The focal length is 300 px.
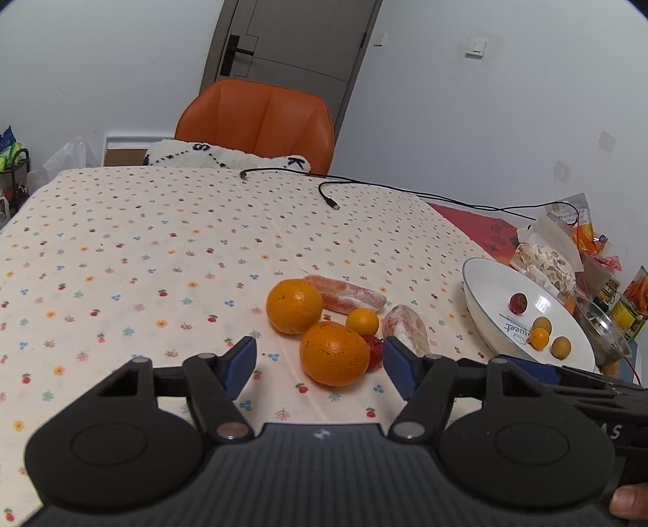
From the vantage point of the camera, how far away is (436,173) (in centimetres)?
114.7

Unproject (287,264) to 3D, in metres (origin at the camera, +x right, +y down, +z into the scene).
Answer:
(-0.033, -0.006, 0.284)

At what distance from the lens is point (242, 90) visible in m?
0.787

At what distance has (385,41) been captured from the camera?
4.277ft

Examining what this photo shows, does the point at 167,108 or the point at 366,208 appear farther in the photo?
the point at 167,108

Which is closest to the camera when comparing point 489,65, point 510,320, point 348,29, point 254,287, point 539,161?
point 254,287

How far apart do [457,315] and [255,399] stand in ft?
0.747

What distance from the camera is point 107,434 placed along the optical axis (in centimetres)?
4.7

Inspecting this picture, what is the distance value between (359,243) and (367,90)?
1.524 metres

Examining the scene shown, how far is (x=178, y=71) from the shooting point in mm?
1155

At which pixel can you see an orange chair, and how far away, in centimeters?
[259,122], 83.4 centimeters

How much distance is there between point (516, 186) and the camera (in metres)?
0.838

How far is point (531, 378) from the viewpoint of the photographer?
0.244 ft

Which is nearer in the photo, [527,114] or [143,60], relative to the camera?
[527,114]

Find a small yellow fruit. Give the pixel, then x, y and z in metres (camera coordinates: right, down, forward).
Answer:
[363, 321], at (0.030, 0.037, 0.215)

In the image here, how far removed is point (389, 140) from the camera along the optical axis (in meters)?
1.374

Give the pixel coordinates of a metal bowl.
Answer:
(604, 328)

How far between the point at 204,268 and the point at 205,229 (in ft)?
0.225

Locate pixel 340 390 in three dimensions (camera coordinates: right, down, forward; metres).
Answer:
(0.012, 0.076, 0.182)

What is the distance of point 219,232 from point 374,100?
150.6cm
